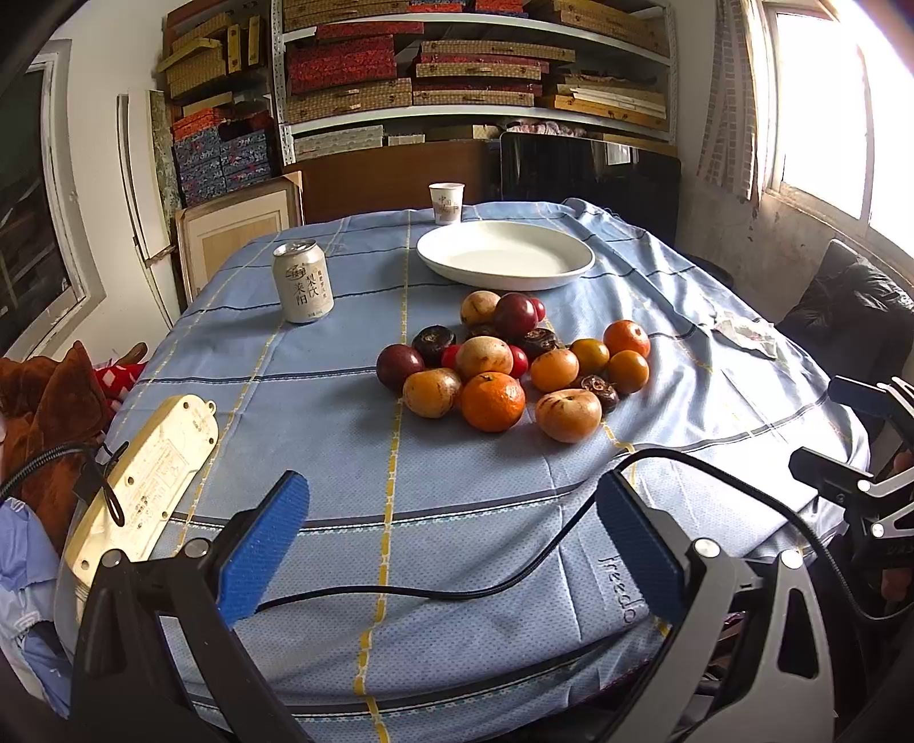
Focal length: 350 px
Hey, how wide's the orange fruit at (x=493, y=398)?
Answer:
approximately 4.6cm
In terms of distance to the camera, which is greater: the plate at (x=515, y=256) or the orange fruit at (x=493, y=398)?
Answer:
the plate
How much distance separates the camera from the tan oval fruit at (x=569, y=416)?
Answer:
approximately 22.5cm
